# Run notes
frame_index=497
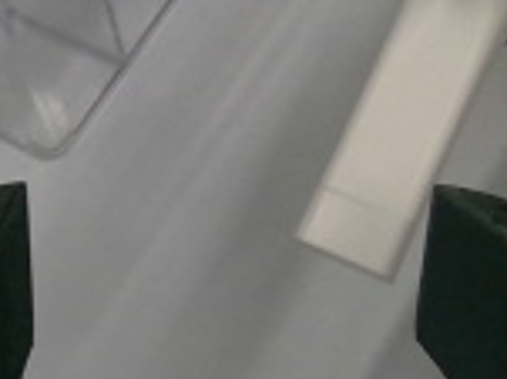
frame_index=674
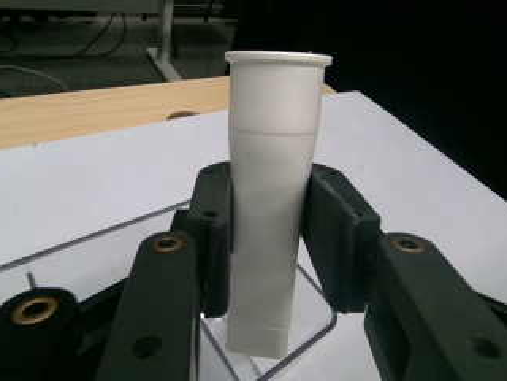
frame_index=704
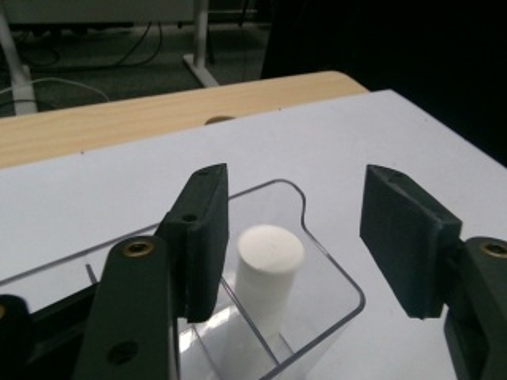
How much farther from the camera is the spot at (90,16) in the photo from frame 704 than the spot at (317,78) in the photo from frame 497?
117.7 cm
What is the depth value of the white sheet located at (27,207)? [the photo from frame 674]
22.2 cm
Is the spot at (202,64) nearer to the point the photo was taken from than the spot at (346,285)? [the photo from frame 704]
Nope
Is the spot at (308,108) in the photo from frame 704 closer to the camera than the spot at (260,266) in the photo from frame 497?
Nope
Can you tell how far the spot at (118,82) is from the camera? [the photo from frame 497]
24.9 cm
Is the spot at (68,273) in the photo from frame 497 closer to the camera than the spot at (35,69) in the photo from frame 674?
Yep
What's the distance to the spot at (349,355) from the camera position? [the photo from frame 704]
20.3 cm
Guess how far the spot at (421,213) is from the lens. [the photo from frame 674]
32.6 cm
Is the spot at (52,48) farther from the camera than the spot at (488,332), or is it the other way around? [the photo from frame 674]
The spot at (52,48)
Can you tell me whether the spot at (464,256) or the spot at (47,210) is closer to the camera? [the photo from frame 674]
The spot at (47,210)
